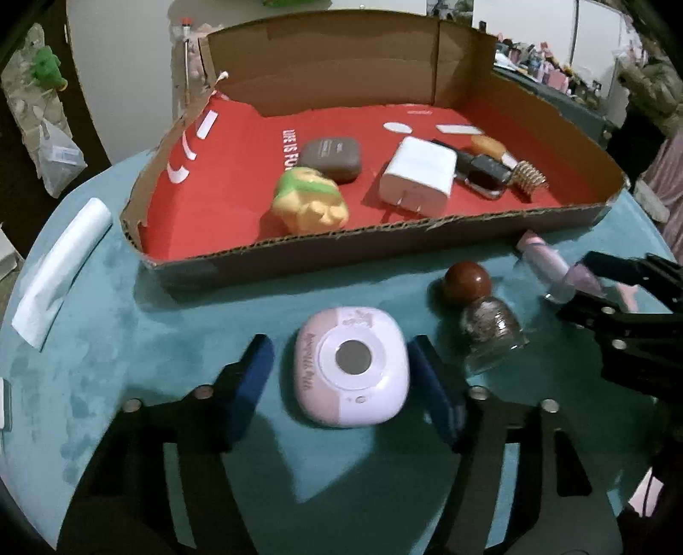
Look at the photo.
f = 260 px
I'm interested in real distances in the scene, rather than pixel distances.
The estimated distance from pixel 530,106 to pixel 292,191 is 0.290 m.
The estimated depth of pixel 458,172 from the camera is 0.193 m.
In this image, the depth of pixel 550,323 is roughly 0.119 m.
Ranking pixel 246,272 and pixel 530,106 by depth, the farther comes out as pixel 530,106.
